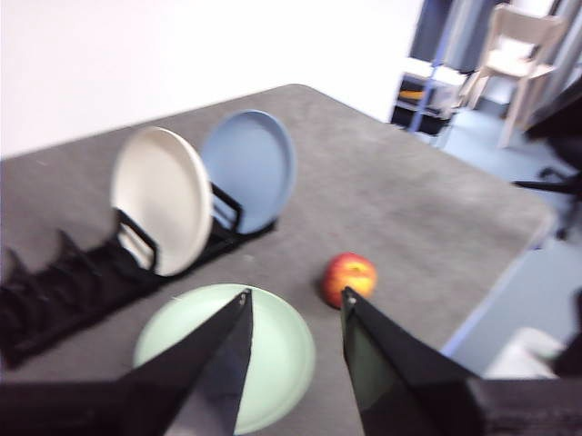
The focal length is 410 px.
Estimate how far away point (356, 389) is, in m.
0.12
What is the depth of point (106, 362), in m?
0.48
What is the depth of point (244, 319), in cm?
11.3
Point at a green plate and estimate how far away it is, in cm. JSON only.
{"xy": [282, 365], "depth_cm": 50.3}
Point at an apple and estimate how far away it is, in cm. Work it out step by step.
Position in the image: (350, 270)
Edges: (325, 272), (372, 291)
Apparent size = √((372 - 325)² + (291 - 272)²) = 51 px
True size ≈ 6.8 cm
Depth = focal length · true size / apparent size = 410 · 6.8 / 51 = 54.7 cm
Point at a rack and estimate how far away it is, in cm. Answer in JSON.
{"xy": [55, 302], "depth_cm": 51.6}
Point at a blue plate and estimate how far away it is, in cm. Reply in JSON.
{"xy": [247, 154], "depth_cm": 67.4}
